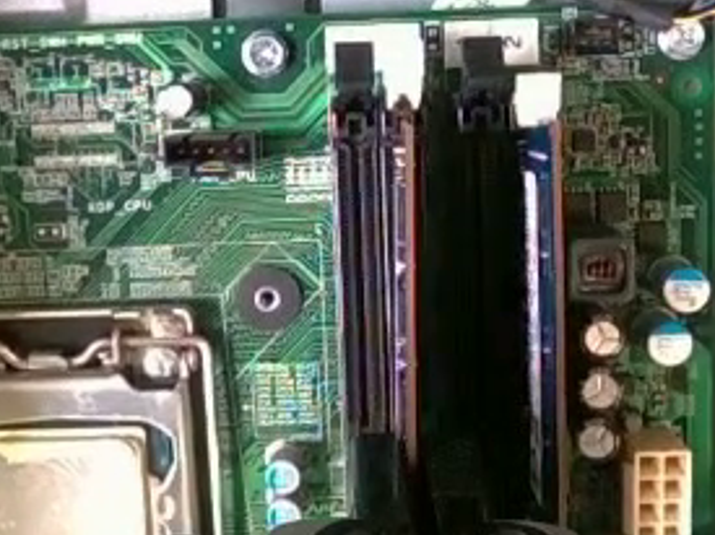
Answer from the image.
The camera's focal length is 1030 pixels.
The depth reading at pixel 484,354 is 0.164 m.
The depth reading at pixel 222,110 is 0.180 m.
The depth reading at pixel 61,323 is 0.185 m.
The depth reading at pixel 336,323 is 0.179 m.
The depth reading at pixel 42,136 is 0.180 m.
